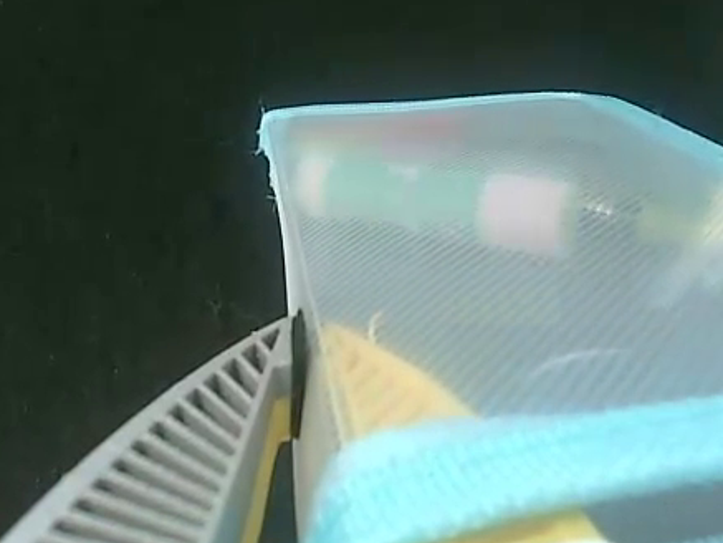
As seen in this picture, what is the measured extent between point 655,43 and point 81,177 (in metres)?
0.226

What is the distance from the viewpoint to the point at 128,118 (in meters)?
0.287

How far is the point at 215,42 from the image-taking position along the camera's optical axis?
0.291m

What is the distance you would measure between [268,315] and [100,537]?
0.182 metres

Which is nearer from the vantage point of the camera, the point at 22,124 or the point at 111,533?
the point at 111,533

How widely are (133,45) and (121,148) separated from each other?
4.2cm

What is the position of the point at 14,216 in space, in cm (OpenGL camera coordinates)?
(-12.9, 2.1, -28.3)

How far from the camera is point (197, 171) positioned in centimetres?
28.3

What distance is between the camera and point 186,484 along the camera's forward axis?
0.099 m

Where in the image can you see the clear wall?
(528, 275)

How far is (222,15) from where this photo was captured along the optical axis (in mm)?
293

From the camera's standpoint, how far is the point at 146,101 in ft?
0.946

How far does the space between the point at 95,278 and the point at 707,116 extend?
0.779 feet

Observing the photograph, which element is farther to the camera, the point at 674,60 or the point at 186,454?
the point at 674,60

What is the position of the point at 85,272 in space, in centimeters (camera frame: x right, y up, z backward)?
(-10.1, 0.0, -27.9)

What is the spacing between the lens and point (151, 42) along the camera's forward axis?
11.50 inches

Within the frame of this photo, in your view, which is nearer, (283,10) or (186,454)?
(186,454)

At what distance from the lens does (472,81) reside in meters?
0.286
